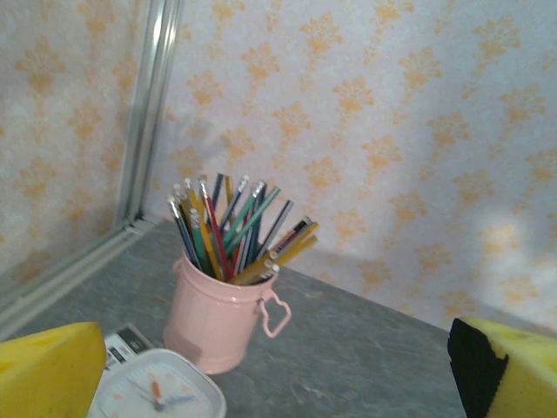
Should you shift left or right to be lined up with the small white clock at pixel (157,392)?

Left

wrist cam says up or down from the tool axis for the small white clock at pixel (157,392)?

Down

Report the distance the small white clock at pixel (157,392) lies ahead of the fingertips along the gripper's heading. (Unit: centimetres) Roughly is fine.

11 cm

